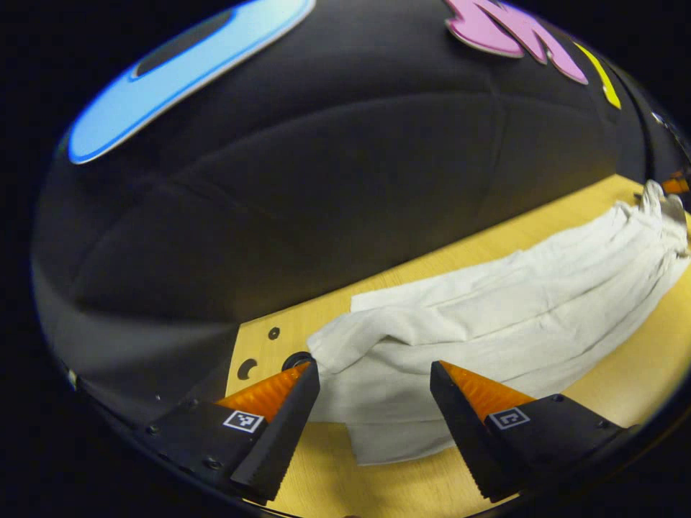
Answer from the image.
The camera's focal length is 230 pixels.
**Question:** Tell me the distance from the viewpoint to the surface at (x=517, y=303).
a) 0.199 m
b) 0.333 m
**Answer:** a

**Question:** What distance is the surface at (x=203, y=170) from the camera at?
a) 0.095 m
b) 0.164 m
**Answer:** b

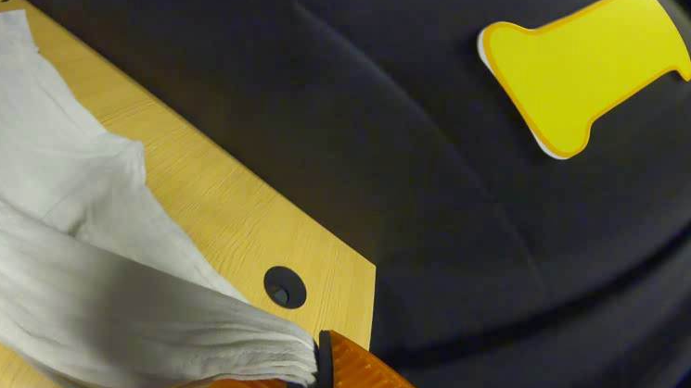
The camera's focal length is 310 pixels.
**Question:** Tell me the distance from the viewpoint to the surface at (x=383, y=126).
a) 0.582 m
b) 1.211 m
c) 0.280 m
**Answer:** c

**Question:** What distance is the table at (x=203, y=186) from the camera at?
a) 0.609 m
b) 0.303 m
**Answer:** b

